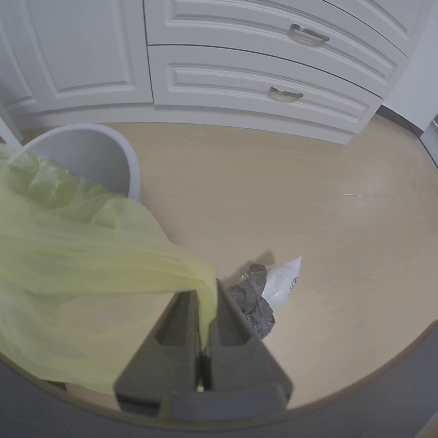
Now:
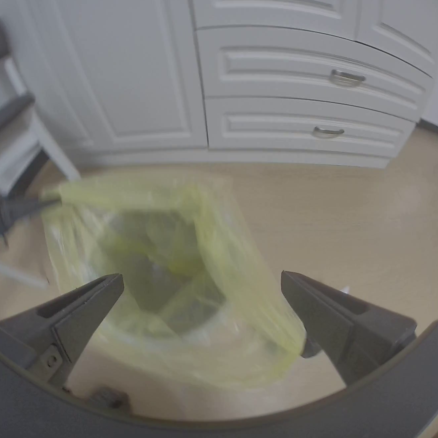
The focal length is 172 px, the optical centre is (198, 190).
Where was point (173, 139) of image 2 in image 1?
[116, 94]
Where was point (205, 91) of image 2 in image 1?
[149, 37]
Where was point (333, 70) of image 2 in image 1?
[293, 25]
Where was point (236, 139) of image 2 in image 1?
[183, 95]
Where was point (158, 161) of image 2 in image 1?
[101, 120]
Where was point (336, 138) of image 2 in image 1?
[295, 103]
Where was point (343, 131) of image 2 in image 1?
[302, 95]
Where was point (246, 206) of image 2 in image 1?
[189, 166]
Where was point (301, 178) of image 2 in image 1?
[254, 142]
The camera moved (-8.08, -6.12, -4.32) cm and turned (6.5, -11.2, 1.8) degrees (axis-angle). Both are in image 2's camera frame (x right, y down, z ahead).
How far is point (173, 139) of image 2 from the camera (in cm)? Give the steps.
In image 1: (116, 94)
Lens distortion: too large to triangulate
Estimated depth ≈ 57.7 cm
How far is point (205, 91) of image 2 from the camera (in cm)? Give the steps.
In image 1: (149, 37)
Lens distortion: too large to triangulate
Estimated depth ≈ 42.8 cm
